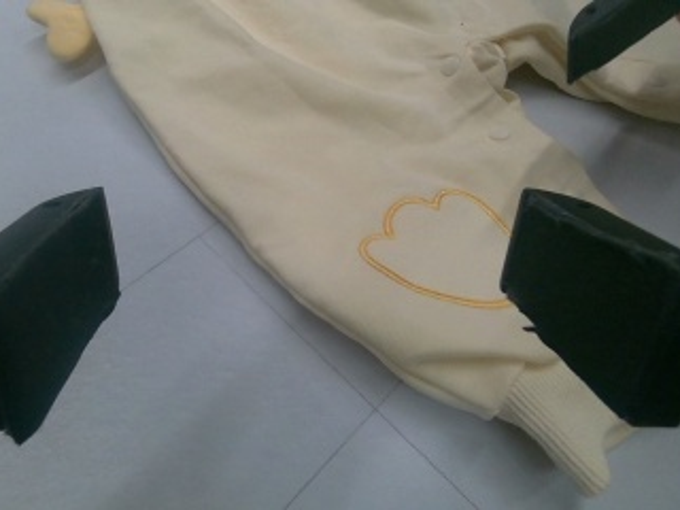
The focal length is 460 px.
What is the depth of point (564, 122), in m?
0.23
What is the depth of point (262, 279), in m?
0.18
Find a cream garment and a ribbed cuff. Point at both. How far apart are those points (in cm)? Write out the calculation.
Cream garment: pixel (338, 126), depth ~ 20.9 cm
Ribbed cuff: pixel (551, 406), depth ~ 13.1 cm
Difference across the image ~ 11.4 cm
Depth difference = 20.9 - 13.1 = 7.8 cm
Straight-line distance = sqrt(difference across the image**2 + depth difference**2) = sqrt(11.4**2 + 7.8**2) = 13.8 cm
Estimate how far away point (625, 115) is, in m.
0.23
